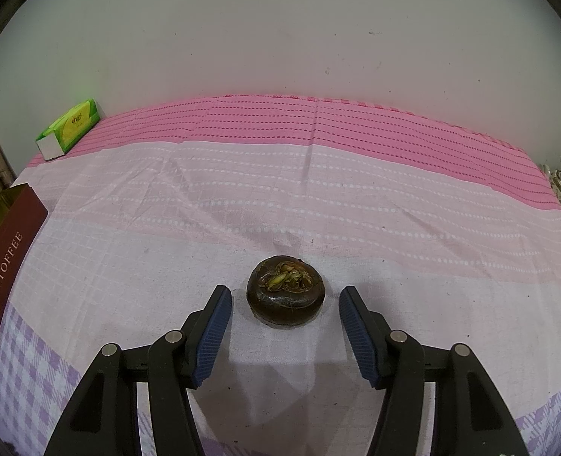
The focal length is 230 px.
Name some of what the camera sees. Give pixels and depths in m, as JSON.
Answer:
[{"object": "single dark fruit", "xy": [285, 291], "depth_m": 0.103}]

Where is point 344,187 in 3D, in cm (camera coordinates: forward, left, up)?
(17.6, -5.0, 3.2)

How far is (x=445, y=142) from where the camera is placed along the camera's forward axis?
0.783 ft

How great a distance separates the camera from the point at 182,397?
0.048 meters

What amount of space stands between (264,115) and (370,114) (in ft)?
0.468

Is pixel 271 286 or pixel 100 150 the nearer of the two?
pixel 271 286

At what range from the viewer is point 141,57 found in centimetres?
26.4

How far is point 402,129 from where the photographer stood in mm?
249

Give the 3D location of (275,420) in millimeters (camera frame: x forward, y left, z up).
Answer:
(80, 3, -88)

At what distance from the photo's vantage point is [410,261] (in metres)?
0.132

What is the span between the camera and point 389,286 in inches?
4.79

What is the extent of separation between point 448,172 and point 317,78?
0.721ft

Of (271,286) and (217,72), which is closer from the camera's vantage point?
(271,286)

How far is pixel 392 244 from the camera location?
141mm

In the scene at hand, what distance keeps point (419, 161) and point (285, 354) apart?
22.5 centimetres

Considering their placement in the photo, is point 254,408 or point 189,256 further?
point 189,256

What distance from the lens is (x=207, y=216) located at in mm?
160

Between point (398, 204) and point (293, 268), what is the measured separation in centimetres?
10.8
